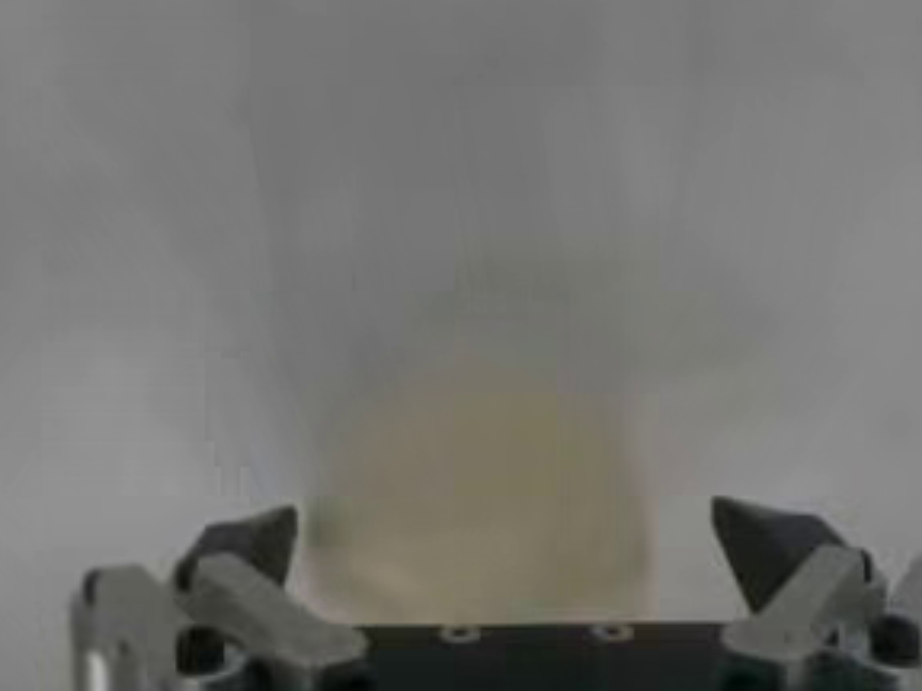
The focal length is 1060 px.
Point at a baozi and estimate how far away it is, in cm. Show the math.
Location: (472, 462)
Edges: (321, 480), (638, 489)
Apparent span = sqrt((638 - 321)^2 + (489 - 480)^2) = 317 px
Actual span: about 7.6 cm
Distance from the camera = focal length * actual span / apparent span = 1060 * 7.6 / 317 = 25.4 cm
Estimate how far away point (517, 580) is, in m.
0.250
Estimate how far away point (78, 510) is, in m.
0.225
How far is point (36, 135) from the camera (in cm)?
21.4
